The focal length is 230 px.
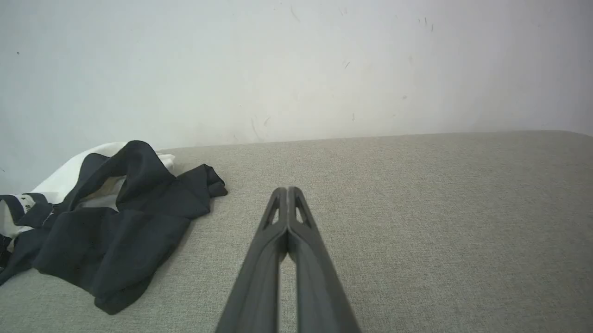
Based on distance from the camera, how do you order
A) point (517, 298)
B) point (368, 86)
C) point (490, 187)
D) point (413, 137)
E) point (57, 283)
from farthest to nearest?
point (368, 86), point (413, 137), point (490, 187), point (57, 283), point (517, 298)

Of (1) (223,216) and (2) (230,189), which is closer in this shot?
(1) (223,216)

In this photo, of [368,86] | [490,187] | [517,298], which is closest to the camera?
[517,298]

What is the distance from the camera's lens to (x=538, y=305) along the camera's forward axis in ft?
0.622

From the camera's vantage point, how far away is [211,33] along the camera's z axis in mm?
484

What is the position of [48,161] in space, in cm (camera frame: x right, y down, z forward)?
(-73.8, 0.0, 65.5)

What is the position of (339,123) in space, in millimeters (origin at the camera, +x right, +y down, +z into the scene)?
(120, -99, 603)

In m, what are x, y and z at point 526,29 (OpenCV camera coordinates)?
(0.518, -0.294, 0.471)

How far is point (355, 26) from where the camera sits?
479mm

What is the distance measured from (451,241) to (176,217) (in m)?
0.310

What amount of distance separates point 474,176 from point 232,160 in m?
0.389

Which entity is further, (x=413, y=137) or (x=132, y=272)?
(x=413, y=137)

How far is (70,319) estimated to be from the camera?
0.205m

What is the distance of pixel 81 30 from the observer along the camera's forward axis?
1.541 ft

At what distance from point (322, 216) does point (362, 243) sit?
56 mm

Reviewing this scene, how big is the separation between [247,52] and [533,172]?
0.570 m

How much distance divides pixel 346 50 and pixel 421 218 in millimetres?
397

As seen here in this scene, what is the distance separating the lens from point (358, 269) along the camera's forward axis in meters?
0.223

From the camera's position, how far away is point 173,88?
547 millimetres

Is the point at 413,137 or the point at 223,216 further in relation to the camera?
the point at 413,137

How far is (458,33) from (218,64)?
21.20 inches

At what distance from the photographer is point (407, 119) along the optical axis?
59.5 cm

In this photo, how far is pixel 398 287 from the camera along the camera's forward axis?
209 millimetres
